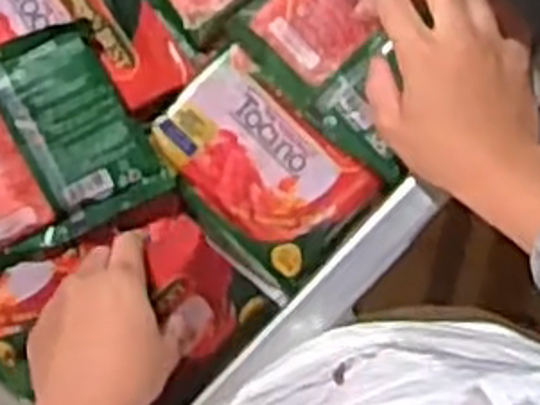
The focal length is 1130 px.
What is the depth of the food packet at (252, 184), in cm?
75.3
